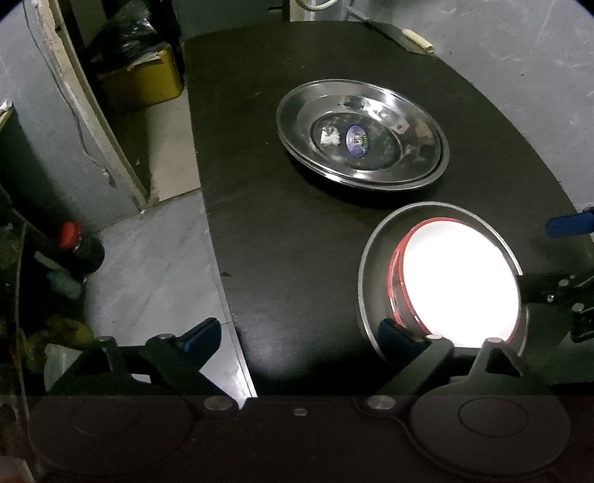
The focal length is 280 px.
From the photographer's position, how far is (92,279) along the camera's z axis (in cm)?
94.2

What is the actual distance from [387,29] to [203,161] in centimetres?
54.2

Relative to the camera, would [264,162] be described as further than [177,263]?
No

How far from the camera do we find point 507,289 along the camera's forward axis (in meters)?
0.135

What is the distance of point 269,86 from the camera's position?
308mm

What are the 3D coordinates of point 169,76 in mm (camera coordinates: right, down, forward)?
(-773, -1051, 1265)

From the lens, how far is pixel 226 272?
201mm

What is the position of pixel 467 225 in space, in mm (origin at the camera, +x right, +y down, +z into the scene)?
(109, -19, 158)

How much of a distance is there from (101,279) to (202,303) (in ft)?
1.632

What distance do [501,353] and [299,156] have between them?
0.189 m

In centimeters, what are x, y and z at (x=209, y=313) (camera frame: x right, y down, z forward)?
(-31.0, 20.2, 91.1)

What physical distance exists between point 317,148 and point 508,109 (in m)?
0.384

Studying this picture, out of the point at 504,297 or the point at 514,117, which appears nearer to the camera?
the point at 504,297

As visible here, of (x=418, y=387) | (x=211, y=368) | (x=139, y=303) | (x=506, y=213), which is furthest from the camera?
(x=139, y=303)

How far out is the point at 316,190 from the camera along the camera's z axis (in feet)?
0.774

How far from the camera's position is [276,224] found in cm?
22.0

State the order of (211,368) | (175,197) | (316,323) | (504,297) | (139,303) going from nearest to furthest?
(504,297)
(316,323)
(211,368)
(139,303)
(175,197)

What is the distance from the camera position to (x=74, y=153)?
67.8 cm

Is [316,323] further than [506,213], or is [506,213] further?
[506,213]

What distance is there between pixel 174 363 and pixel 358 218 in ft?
0.604

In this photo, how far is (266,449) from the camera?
44 millimetres

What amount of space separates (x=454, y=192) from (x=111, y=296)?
115.5cm

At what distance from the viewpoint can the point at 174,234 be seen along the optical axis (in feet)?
3.432
